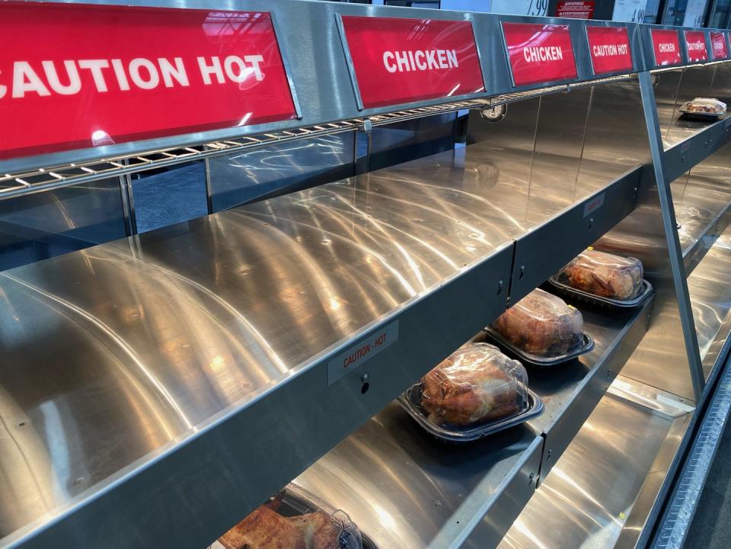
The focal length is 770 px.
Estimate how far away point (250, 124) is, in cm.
110.8
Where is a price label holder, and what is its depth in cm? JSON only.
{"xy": [409, 59], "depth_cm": 126.7}
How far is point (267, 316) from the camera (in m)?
1.23
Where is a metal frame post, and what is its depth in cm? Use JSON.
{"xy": [672, 235], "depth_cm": 206.1}
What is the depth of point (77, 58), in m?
1.00
